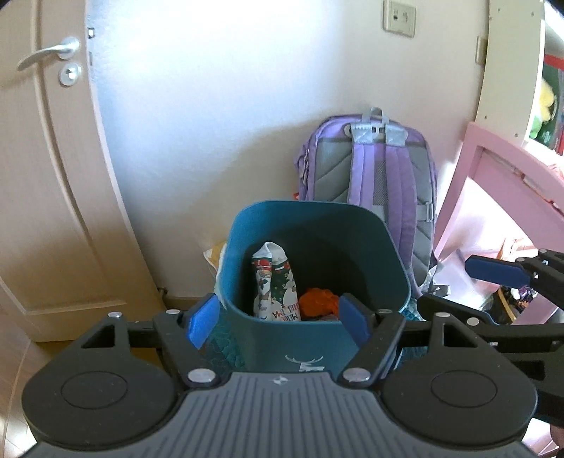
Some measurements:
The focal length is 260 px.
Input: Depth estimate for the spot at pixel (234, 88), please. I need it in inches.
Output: ~20.7in
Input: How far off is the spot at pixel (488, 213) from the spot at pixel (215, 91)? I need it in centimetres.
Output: ~101.3cm
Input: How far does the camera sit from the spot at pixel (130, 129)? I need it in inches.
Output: ~21.7in
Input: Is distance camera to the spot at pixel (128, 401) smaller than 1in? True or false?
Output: false
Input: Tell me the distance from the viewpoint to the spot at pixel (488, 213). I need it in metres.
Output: ~0.783m
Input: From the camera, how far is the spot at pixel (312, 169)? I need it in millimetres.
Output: ~557mm
